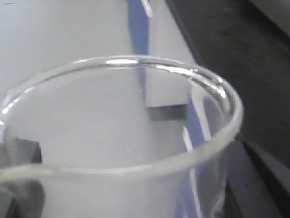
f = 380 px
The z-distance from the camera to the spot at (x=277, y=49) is 717 mm.
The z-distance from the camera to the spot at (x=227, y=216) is 95 mm.
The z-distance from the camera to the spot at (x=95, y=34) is 2331 mm.
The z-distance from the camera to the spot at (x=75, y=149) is 128 mm.
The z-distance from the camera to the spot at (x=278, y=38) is 749 mm.
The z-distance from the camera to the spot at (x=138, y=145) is 161 mm.
